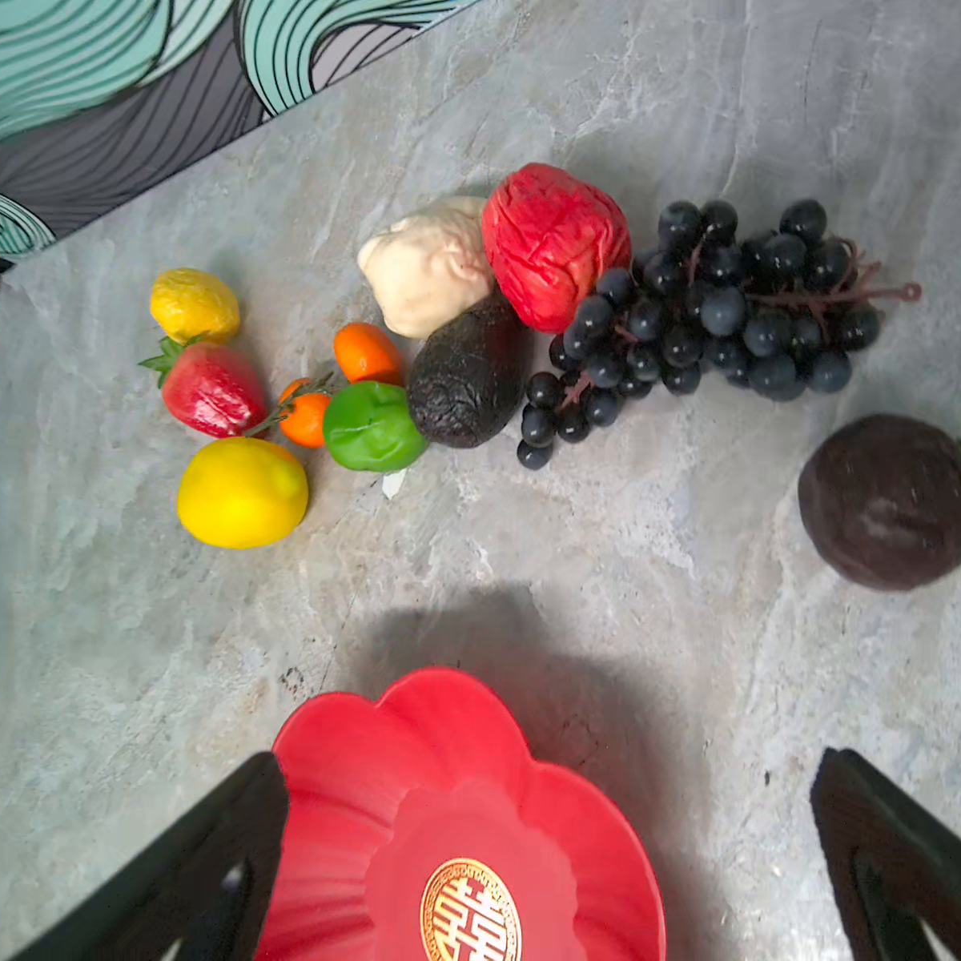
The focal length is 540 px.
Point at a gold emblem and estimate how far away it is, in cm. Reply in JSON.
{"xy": [471, 926], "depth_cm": 27.6}
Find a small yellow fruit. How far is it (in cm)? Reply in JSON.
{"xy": [241, 502], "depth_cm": 32.4}
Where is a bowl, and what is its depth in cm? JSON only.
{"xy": [455, 852], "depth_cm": 28.5}
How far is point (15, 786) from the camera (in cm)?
45.9
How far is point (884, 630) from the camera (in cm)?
22.5
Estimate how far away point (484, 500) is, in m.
0.312
